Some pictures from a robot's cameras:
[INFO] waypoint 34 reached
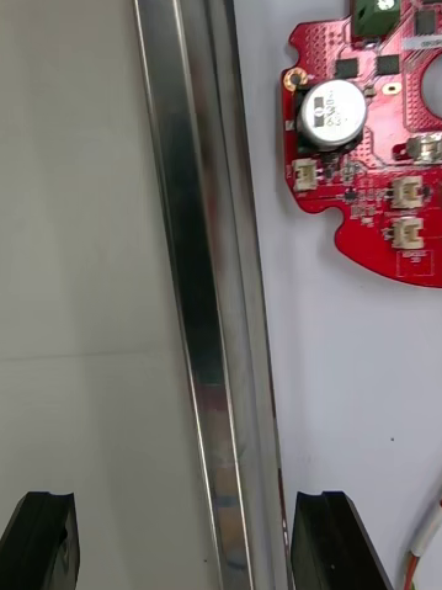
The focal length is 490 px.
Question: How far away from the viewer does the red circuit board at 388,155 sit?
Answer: Approximately 132 mm.

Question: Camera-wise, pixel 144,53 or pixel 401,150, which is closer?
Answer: Pixel 144,53.

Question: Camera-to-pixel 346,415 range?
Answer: Approximately 172 mm.

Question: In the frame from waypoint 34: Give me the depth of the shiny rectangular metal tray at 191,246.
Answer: Approximately 125 mm.

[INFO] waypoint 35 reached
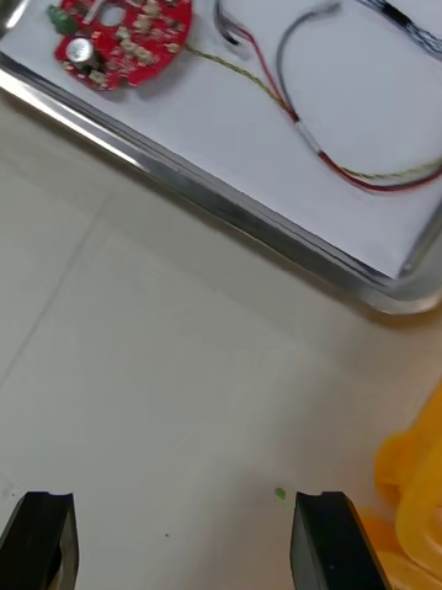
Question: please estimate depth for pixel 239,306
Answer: Approximately 311 mm.

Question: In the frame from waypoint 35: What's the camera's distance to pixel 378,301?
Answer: Approximately 305 mm.

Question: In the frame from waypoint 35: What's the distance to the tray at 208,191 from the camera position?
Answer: Approximately 293 mm.

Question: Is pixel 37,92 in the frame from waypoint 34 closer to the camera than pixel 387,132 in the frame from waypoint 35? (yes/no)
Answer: Yes.

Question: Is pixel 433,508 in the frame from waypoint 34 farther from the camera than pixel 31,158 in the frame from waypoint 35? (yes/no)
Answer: No.

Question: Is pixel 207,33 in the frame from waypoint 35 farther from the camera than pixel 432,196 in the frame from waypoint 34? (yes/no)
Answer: Yes.

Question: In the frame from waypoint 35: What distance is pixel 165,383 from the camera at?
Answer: Approximately 313 mm.

